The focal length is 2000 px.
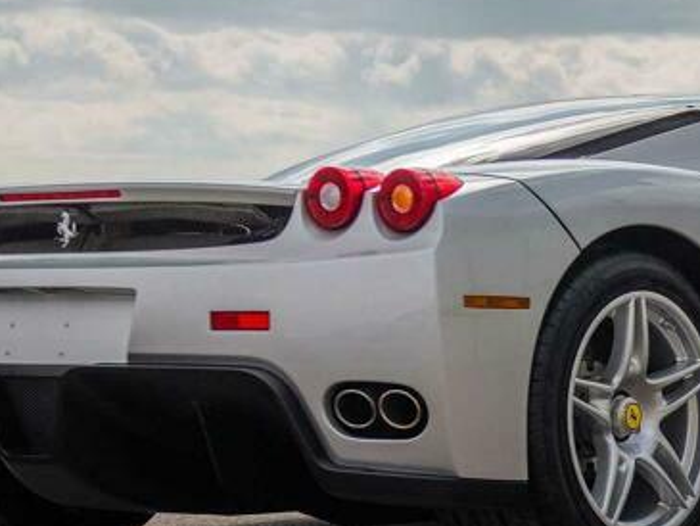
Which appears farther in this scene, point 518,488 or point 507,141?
point 507,141

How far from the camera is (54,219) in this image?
4.93 meters

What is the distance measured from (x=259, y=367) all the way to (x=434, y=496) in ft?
1.58

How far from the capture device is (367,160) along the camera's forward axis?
568 cm

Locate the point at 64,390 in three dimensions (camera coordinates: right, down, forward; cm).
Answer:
(-65, 29, 469)

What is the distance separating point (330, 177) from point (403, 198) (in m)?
0.18

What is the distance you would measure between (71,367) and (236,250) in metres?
0.48

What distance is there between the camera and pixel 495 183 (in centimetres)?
461

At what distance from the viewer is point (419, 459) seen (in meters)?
4.45

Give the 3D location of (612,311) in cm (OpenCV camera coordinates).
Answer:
(62, 12, 473)

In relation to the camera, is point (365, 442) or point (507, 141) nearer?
point (365, 442)

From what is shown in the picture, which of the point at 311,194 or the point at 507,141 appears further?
the point at 507,141

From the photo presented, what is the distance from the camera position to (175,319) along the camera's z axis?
4602 mm

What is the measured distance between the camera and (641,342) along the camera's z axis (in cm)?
479

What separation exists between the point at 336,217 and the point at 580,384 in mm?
733

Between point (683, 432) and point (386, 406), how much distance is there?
0.92 metres

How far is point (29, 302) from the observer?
191 inches

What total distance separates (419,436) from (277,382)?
338mm

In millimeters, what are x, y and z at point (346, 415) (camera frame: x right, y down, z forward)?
(-7, 340, 4506)

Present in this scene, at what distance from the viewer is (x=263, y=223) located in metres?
4.62

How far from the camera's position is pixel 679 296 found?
192 inches
